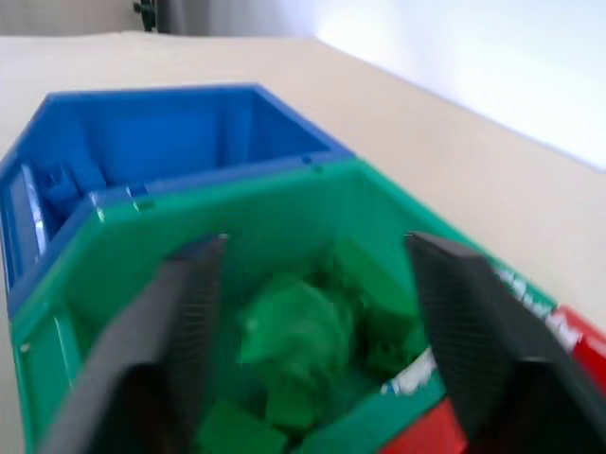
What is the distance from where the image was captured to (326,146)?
0.730ft

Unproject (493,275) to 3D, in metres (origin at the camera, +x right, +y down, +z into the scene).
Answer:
(0.038, 0.010, 0.072)

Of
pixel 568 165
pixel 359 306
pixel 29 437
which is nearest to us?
pixel 29 437

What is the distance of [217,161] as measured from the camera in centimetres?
29.4

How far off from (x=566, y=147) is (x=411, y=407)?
0.526m

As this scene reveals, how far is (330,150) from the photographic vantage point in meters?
0.218

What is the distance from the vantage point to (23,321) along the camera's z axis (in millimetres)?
136

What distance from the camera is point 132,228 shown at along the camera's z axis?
0.144 meters

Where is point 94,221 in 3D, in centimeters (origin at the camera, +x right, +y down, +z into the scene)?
(-7.5, -0.2, 13.7)

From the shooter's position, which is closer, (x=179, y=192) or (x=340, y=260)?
(x=179, y=192)

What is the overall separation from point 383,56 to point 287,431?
0.675m

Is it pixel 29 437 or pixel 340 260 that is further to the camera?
pixel 340 260

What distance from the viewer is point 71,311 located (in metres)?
0.139

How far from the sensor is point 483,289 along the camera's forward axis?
68mm

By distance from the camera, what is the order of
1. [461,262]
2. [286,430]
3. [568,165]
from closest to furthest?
[461,262] → [286,430] → [568,165]

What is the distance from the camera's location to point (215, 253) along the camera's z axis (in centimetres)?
9.4

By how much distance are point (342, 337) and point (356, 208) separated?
0.244 ft

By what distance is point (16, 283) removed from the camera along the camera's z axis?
155mm

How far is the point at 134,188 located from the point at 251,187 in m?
0.050

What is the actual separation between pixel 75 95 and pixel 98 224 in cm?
13.2

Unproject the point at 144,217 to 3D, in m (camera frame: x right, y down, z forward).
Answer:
(-0.060, -0.004, 0.146)

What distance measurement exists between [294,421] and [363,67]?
700 mm

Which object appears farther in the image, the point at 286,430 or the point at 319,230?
the point at 319,230
